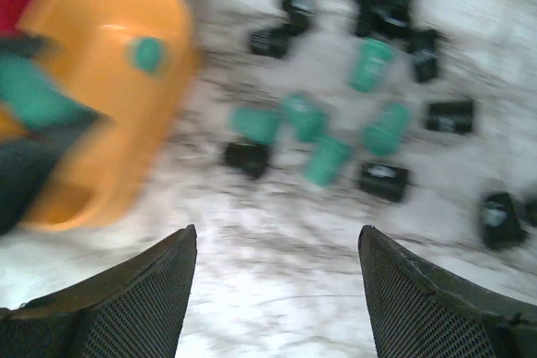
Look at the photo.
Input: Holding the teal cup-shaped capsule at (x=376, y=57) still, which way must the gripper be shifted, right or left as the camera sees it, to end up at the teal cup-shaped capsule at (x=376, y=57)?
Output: right
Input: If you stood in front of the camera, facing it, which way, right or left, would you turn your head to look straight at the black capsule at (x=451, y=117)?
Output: left
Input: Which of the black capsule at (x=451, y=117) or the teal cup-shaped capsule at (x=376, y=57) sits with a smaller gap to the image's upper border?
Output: the teal cup-shaped capsule
